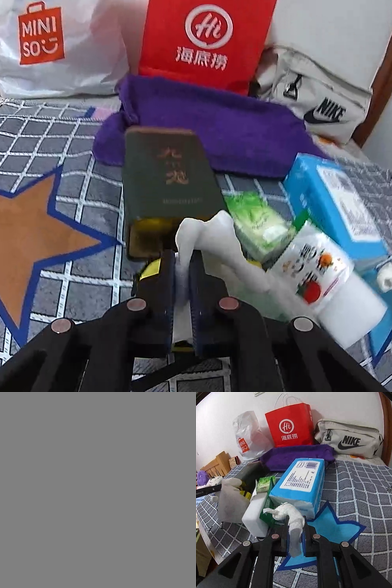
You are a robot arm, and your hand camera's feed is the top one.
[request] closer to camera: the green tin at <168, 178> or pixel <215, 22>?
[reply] green tin at <168, 178>
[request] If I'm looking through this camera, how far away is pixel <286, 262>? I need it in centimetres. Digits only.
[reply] 19.7
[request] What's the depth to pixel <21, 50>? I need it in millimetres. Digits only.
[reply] 257
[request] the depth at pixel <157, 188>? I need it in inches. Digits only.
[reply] 7.2
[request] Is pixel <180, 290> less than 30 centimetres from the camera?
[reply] Yes.
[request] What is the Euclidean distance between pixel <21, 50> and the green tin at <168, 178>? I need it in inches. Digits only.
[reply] 13.4
